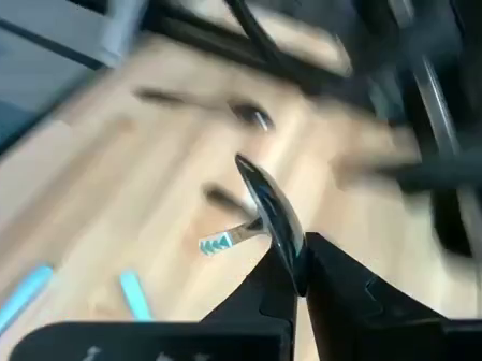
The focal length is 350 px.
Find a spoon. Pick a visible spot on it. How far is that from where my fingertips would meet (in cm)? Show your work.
Where the fingertips would meet: at (307, 249), depth ≈ 10.9 cm
Spoon: at (248, 112), depth ≈ 52.6 cm
Ahead = object depth − fingertip depth = 52.6 − 10.9 = 41.7 cm
Right of the fingertips ≈ -4.9 cm
Down from the fingertips ≈ -13.5 cm
Straight-line distance = √(ahead² + right² + down²) = √(41.7² + (-4.9)² + (-13.5)²) = 44.1 cm
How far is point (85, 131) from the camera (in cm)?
45.3
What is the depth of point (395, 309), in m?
0.061
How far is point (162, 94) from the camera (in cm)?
52.0
